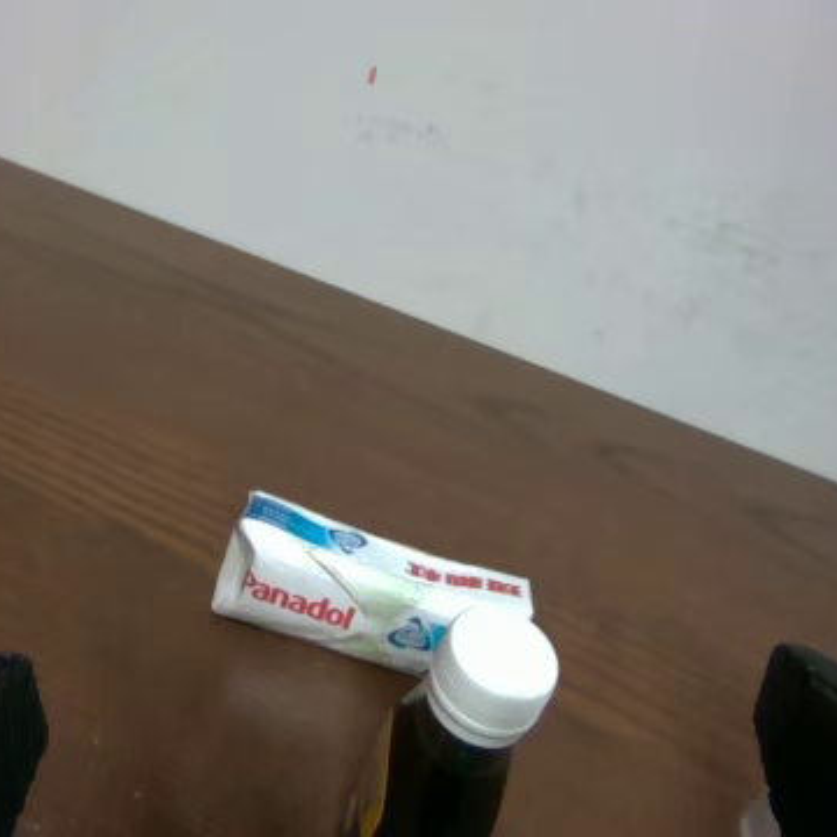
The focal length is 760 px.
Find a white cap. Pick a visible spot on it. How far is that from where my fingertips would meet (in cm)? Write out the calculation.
Where the fingertips would meet: at (374, 688), depth ≈ 9.5 cm
White cap: at (494, 675), depth ≈ 18.3 cm
Ahead = object depth - fingertip depth = 18.3 - 9.5 = 8.8 cm
Right of the fingertips ≈ 2.8 cm
Down from the fingertips ≈ 2.8 cm
Straight-line distance = sqrt(ahead^2 + right^2 + down^2) = sqrt(8.8^2 + 2.8^2 + 2.8^2) = 9.6 cm
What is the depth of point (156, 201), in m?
0.659
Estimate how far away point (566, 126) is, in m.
0.542
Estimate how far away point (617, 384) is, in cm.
61.6
